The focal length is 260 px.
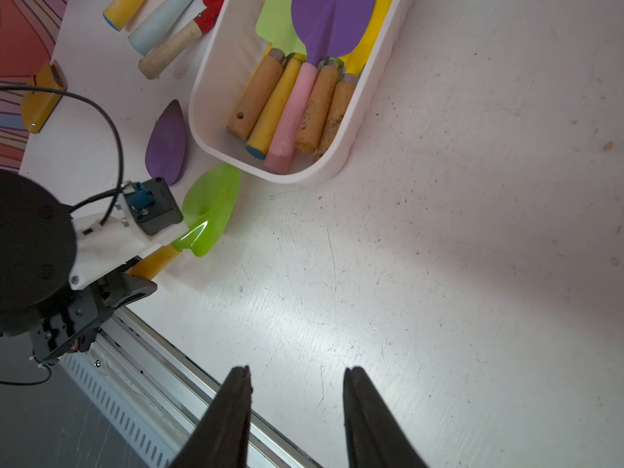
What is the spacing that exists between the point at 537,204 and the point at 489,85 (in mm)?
101

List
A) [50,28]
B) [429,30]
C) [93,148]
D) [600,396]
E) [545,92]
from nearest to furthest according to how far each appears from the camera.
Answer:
[600,396] < [545,92] < [429,30] < [93,148] < [50,28]

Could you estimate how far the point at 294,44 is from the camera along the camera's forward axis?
270 mm

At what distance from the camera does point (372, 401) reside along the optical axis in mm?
69

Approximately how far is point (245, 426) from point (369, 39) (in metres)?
0.289

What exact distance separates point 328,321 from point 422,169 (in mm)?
160

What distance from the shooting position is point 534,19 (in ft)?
0.730

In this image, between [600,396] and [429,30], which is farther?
[429,30]

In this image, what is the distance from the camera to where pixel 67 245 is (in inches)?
5.58

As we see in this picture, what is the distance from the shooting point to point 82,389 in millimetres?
366

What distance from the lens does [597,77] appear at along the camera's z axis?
20.6 cm

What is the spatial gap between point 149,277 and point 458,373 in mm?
307

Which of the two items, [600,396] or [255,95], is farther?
[255,95]

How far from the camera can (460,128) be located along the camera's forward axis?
23.3cm

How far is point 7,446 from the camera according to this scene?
415 millimetres

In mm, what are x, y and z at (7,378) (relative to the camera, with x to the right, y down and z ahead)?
(-528, 234, 431)

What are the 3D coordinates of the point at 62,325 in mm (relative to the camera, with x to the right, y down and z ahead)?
(-200, 69, 202)
